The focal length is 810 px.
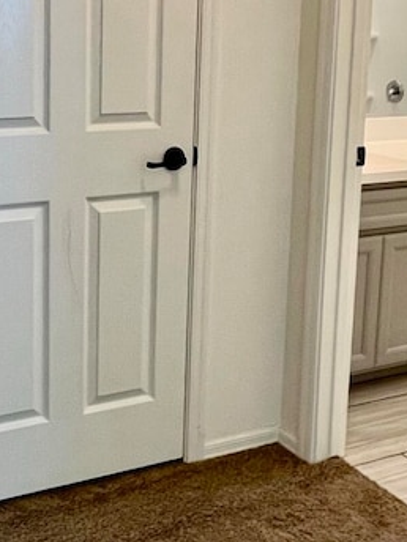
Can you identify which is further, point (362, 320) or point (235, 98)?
point (362, 320)

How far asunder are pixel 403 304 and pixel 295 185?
815 millimetres

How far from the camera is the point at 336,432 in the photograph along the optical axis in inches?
106

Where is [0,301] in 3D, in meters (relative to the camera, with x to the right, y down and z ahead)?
(-0.54, 0.08, 2.14)

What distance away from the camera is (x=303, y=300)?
2581 millimetres

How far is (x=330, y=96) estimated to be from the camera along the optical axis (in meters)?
2.34

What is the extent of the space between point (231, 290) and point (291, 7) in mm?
868

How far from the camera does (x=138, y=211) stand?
2.28m

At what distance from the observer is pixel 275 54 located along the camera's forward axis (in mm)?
2377

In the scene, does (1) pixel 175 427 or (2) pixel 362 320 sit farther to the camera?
(2) pixel 362 320

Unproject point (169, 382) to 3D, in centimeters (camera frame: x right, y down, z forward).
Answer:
(-11, 32, 250)

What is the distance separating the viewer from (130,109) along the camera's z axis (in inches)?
85.6

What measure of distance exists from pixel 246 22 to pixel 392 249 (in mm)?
1071

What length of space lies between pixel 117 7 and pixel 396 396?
1.83 meters

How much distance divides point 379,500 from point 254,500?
0.35m

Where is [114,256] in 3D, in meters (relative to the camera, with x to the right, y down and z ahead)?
(-0.25, -0.04, 2.28)

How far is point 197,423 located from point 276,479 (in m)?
0.27

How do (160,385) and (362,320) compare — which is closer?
(160,385)

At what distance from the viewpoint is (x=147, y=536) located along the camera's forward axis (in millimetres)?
2235

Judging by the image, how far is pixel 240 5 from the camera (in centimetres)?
227

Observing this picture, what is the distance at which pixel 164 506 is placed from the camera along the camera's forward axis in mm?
2369
